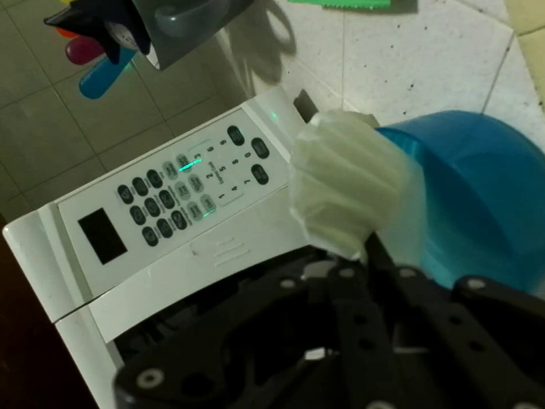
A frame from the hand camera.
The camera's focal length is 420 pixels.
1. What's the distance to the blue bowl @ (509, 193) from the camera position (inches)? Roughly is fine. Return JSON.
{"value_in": 7}
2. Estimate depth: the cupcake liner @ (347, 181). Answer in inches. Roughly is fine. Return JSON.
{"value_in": 6}
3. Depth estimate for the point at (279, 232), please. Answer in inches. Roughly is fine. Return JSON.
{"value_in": 12}
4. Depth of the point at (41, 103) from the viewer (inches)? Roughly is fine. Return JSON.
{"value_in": 23}
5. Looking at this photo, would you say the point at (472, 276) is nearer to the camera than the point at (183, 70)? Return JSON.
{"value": true}
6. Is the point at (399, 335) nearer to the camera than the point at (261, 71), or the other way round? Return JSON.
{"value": "point at (399, 335)"}
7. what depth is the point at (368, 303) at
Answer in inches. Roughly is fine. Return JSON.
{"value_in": 4}
